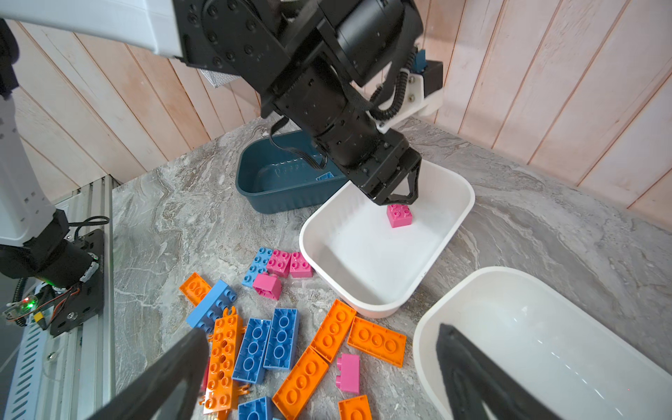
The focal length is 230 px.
Along the approach direction, how far is the teal container near (277, 196) past the fingertips?
(A) 12 inches
(B) 7 inches
(C) 4 inches
A
does the gripper need to shift right to line up with the teal container near (277, 196)
(A) No
(B) Yes
A
